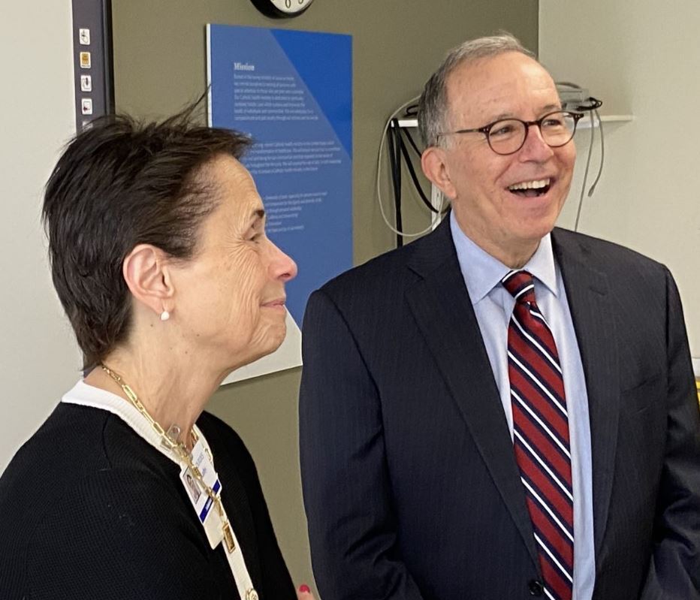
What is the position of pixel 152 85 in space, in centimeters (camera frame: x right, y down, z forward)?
(-48, -52, 236)

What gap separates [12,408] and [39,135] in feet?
1.82

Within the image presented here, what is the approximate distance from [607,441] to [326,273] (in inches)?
56.0

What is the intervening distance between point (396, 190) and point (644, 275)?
56.6 inches

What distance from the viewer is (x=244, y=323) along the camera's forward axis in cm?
132

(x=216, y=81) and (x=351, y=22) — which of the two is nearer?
(x=216, y=81)

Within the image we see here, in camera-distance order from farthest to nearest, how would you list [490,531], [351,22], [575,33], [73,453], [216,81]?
1. [575,33]
2. [351,22]
3. [216,81]
4. [490,531]
5. [73,453]

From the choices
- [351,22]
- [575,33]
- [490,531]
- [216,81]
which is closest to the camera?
[490,531]

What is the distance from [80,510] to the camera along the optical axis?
107 cm

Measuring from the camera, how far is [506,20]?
3619 mm

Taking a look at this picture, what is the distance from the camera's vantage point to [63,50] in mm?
2018

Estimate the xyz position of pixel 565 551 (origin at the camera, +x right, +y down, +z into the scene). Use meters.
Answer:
(0.36, 0.42, 1.63)

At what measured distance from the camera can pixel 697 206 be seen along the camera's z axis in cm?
335

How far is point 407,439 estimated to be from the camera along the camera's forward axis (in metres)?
1.67

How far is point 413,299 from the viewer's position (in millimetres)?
1748

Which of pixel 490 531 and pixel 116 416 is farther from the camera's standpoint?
pixel 490 531

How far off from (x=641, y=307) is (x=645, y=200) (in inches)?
70.9

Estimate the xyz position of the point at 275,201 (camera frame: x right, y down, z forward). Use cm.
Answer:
(-21, -28, 273)

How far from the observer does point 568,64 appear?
367cm

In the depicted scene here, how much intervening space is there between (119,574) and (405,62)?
7.97ft

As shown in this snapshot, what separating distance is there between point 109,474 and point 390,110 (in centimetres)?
223

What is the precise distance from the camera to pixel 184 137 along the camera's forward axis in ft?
4.29

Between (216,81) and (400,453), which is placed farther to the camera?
(216,81)
